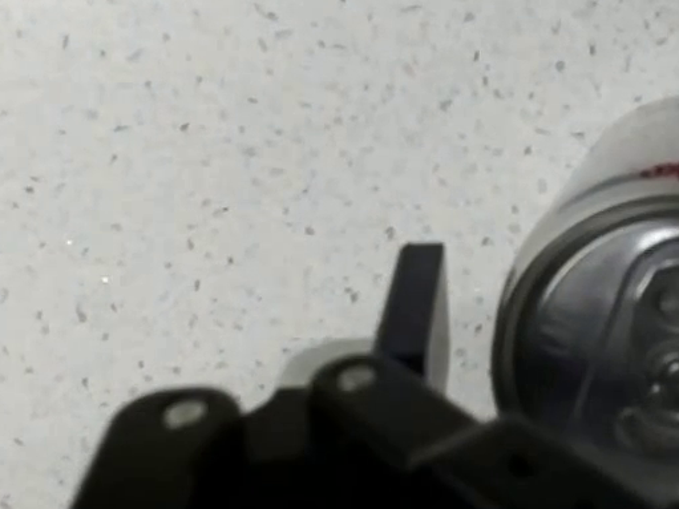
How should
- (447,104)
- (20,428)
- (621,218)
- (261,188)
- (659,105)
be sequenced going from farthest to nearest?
(20,428) → (261,188) → (447,104) → (659,105) → (621,218)

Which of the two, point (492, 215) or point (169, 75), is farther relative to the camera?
point (169, 75)

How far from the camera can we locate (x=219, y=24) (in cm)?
25.6

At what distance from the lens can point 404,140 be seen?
0.246 m

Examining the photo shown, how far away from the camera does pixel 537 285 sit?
14.6 cm

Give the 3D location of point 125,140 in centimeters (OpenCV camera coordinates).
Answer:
(-5.6, -3.1, 27.4)

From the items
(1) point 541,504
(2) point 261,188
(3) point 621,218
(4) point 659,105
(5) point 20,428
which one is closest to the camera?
(1) point 541,504

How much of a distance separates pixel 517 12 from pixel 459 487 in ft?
0.528

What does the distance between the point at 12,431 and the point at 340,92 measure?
144 mm

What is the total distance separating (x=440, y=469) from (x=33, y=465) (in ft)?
0.790

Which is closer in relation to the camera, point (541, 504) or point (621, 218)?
point (541, 504)

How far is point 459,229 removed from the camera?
247 mm

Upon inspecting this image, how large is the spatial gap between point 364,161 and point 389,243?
0.88 inches

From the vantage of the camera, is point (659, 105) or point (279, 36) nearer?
point (659, 105)

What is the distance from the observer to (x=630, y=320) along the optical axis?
0.466ft

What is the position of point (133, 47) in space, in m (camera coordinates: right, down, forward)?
(-0.053, -0.055, 0.267)

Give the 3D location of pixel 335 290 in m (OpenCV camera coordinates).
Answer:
(0.000, 0.009, 0.263)

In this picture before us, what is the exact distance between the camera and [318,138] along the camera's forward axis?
0.254 metres

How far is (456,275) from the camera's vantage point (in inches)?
9.84

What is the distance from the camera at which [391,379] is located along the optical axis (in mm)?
118

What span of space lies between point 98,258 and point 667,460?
0.604 ft

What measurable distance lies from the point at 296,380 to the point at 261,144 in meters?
0.064

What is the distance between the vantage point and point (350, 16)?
0.797 ft
